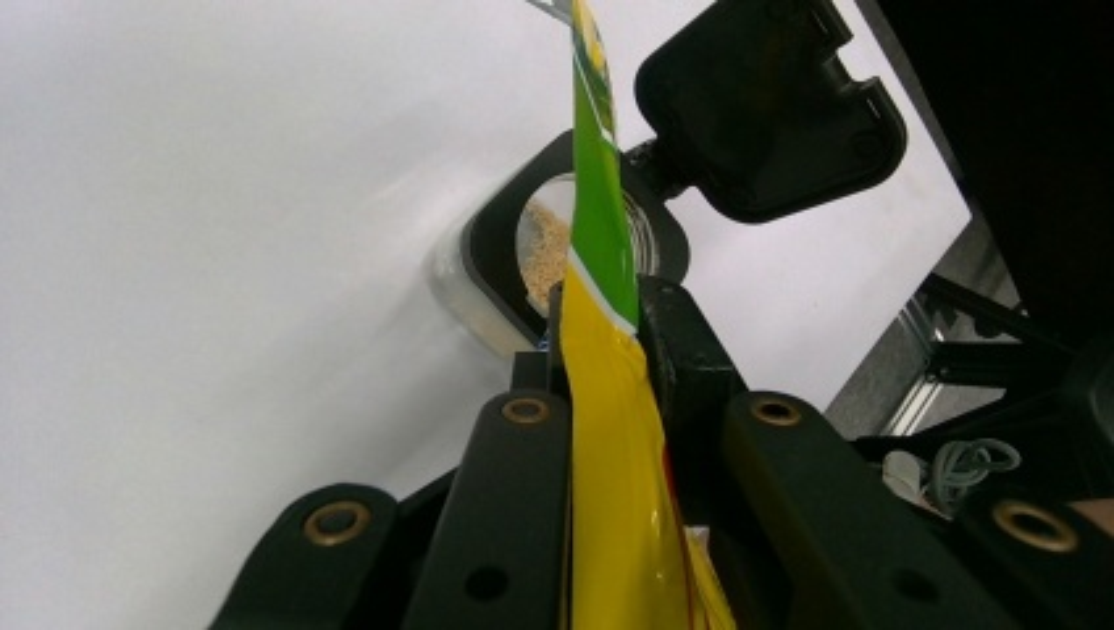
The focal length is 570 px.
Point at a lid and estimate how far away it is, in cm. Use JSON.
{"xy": [779, 132], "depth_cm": 18.2}
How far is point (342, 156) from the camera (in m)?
0.252
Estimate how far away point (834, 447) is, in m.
0.067
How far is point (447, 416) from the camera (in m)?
0.268
